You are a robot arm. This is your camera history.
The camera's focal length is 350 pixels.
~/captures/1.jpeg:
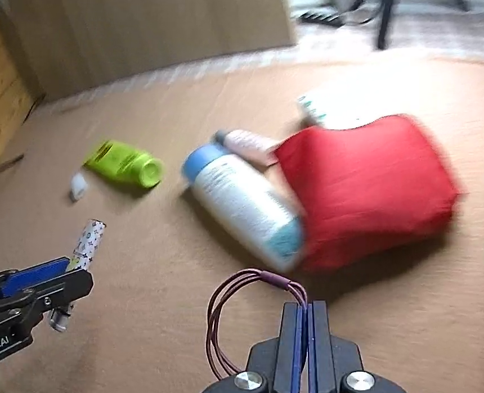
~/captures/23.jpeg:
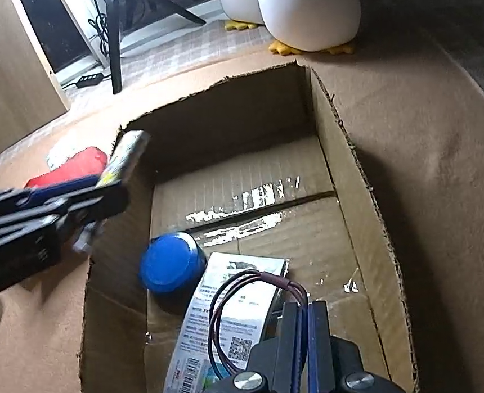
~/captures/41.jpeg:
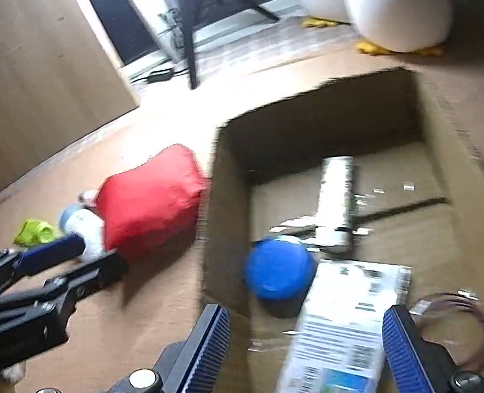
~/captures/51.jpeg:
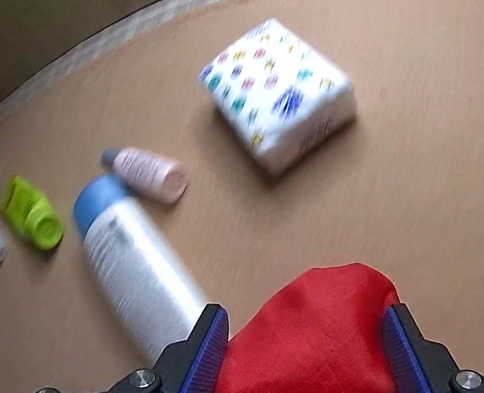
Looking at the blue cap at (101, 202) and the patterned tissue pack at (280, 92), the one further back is the blue cap.
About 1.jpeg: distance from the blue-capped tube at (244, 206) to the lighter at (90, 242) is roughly 113 mm
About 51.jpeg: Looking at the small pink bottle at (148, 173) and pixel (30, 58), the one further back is pixel (30, 58).
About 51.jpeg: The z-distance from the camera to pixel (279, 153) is 157 mm.
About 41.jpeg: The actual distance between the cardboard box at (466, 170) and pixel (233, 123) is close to 183 mm.
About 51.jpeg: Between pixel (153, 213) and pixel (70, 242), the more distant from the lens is pixel (70, 242).
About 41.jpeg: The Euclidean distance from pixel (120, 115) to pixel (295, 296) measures 468 mm.
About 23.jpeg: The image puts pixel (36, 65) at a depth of 469 mm.
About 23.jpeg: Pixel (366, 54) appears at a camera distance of 347 mm.
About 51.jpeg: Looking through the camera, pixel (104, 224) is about 182 mm away.
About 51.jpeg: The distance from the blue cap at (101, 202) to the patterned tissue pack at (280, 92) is 118 mm.
